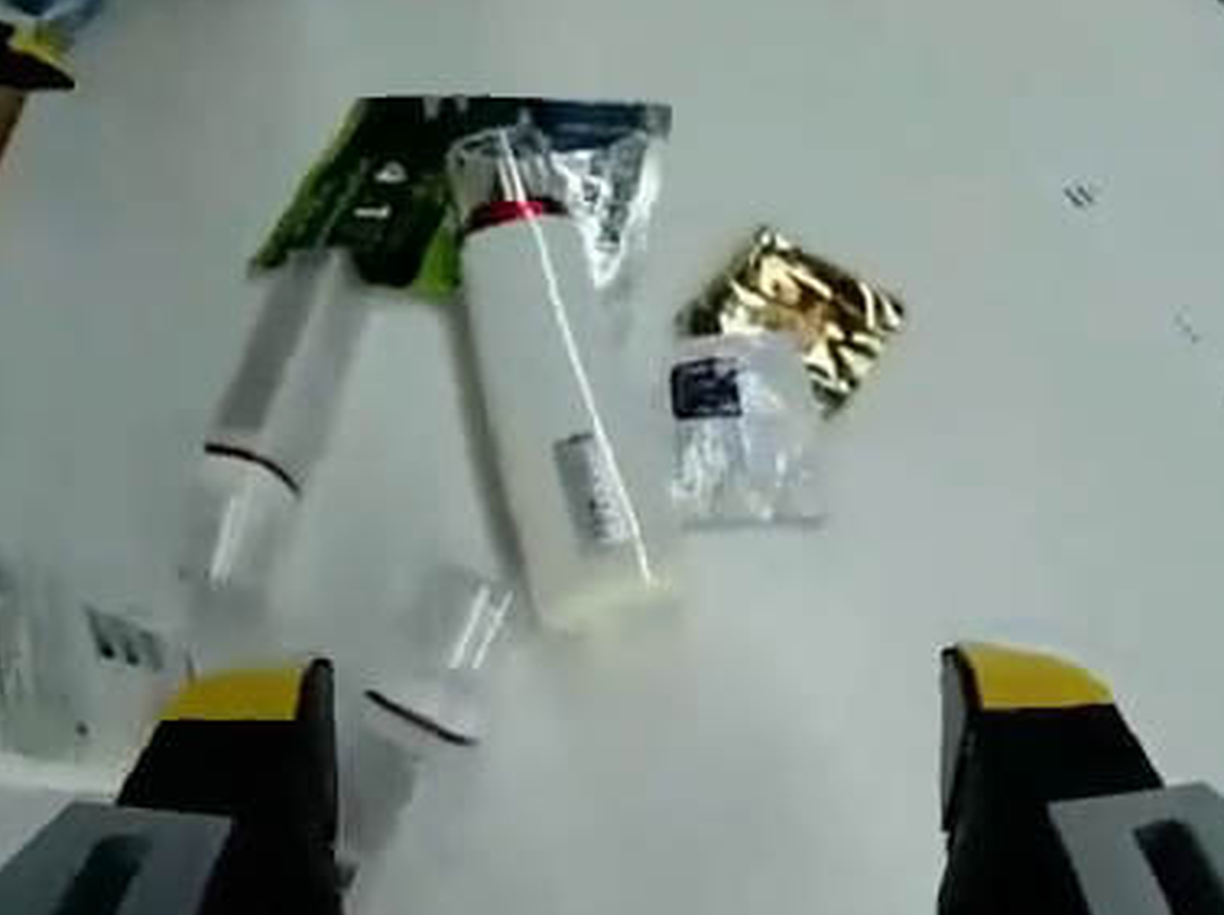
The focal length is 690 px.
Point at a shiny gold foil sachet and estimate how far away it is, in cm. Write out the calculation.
Location: (797, 296)
Endpoints: (719, 273), (874, 361)
Span in the image = √((874 - 719)² + (361 - 273)²) = 178 px
Physical span ≈ 6.5 cm
Distance = focal length × physical span / span in the image = 690 × 6.5 / 178 = 25.2 cm
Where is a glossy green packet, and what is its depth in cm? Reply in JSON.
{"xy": [374, 176], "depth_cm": 27.9}
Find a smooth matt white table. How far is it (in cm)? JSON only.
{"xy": [1069, 30], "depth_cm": 38.5}
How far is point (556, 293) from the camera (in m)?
0.198
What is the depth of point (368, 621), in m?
0.183
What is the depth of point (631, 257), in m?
0.254
